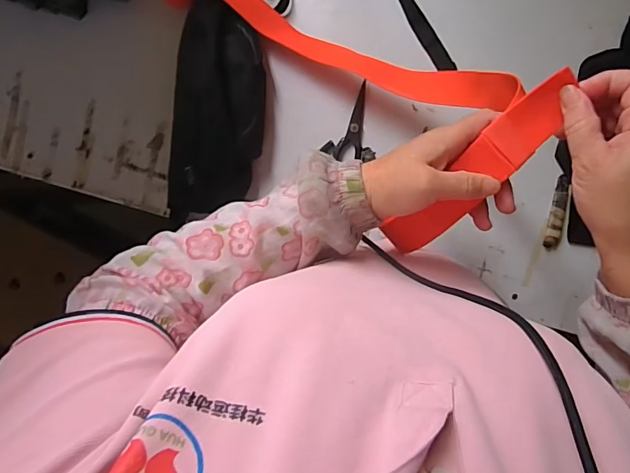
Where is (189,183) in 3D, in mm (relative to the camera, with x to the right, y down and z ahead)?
(-154, -68, 568)

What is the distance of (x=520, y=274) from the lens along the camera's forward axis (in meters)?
0.60

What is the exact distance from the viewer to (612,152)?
0.27 meters

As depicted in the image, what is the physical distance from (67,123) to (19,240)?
0.43 m

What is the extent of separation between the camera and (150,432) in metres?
0.20

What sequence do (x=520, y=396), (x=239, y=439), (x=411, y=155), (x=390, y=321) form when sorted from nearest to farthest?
(x=239, y=439), (x=520, y=396), (x=390, y=321), (x=411, y=155)

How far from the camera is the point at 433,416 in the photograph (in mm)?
206

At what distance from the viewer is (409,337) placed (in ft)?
0.85

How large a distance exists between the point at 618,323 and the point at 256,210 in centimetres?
28.8

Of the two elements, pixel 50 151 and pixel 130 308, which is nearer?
pixel 130 308

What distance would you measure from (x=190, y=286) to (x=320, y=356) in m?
0.14

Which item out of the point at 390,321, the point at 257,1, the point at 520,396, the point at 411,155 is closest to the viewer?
the point at 520,396

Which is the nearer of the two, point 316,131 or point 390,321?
point 390,321

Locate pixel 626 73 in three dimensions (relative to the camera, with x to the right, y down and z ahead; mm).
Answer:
(214, -112, 269)

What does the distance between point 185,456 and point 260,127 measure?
1.540 feet

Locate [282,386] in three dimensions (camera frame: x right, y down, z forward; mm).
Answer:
(-15, 76, 226)

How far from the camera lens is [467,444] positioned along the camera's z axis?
0.21m

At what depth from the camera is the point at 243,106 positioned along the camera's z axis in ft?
1.87

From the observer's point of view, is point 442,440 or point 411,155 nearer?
point 442,440

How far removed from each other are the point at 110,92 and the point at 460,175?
1.764 ft

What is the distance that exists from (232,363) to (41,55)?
615 mm

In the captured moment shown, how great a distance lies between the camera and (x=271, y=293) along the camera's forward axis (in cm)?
28.5

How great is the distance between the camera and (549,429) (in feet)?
0.69
